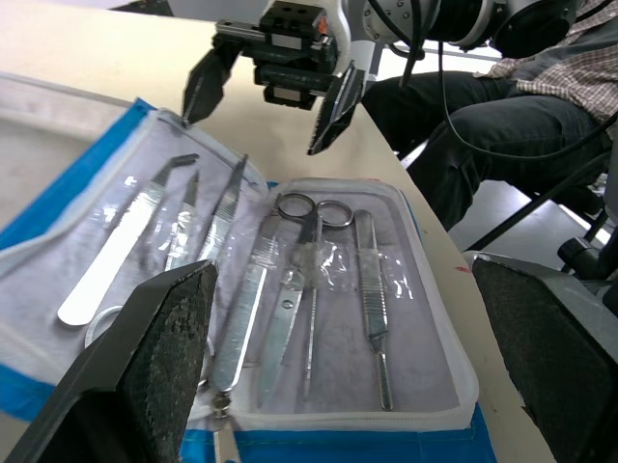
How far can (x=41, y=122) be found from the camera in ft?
0.94

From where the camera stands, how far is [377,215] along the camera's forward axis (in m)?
0.24

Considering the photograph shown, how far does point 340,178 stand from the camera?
0.889 ft

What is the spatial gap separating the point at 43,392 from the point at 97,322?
0.03 metres

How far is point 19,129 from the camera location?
27.9cm

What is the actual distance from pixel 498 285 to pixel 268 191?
178mm

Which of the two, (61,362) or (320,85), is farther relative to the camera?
(320,85)

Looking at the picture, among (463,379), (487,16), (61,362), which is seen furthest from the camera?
(487,16)

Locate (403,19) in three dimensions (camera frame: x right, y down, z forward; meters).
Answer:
(0.070, -0.159, 0.282)

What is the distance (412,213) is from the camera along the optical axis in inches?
9.60

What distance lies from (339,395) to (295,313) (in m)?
0.04

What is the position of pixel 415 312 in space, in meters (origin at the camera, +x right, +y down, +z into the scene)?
(0.050, 0.038, 0.179)

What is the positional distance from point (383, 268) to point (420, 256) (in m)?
0.03

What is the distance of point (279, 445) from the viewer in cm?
12.8

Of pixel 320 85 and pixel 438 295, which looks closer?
pixel 438 295

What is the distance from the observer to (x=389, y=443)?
13.1 centimetres

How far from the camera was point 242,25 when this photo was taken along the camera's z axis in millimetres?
230

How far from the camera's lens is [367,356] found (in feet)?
0.52

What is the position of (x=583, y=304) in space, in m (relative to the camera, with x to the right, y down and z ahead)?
(0.049, 0.013, 0.067)

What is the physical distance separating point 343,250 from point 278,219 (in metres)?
0.04

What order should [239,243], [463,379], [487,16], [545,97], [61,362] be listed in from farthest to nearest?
[545,97], [487,16], [239,243], [463,379], [61,362]

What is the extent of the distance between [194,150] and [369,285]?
4.93 inches
